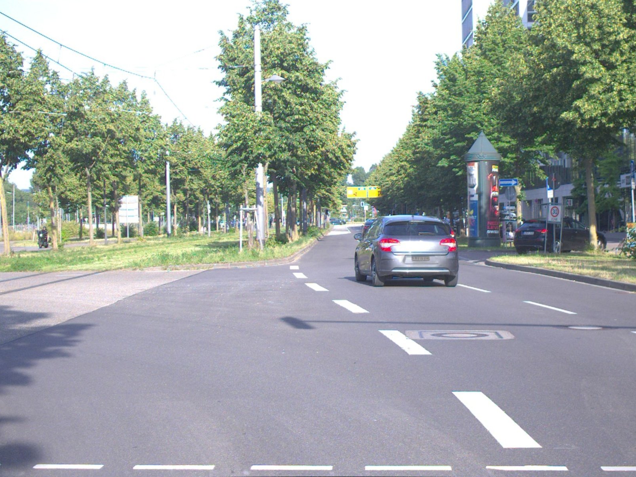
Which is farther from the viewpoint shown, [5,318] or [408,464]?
[5,318]

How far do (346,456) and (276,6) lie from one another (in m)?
51.6

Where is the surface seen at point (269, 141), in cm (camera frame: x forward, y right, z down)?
(4823, -172, -340)

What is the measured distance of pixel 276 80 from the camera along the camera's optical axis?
186 feet

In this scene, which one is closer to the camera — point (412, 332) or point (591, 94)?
point (412, 332)

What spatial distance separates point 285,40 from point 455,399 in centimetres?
4720

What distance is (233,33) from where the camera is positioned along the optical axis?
58532 millimetres

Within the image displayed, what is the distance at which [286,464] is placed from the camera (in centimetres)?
844

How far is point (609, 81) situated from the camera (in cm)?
3654

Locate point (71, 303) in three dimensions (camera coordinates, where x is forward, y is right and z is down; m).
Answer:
(22.85, -4.13, 1.08)

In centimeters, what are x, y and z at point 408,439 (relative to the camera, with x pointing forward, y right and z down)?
(924, 62, 136)

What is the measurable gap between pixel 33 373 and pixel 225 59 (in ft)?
154

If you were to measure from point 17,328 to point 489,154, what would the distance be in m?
46.3

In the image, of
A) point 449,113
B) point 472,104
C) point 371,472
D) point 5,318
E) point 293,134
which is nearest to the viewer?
point 371,472

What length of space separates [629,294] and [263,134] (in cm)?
2375

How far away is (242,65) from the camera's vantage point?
57.5 meters

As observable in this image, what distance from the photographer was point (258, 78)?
57.5 m

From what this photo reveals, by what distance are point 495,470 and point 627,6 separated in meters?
30.1

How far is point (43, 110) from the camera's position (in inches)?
2263

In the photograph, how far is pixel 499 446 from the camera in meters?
8.95

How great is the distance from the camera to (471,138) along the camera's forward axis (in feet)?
226

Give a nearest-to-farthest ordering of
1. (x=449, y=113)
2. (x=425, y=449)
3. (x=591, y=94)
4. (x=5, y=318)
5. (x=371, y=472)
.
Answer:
(x=371, y=472), (x=425, y=449), (x=5, y=318), (x=591, y=94), (x=449, y=113)

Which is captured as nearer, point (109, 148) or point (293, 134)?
point (293, 134)
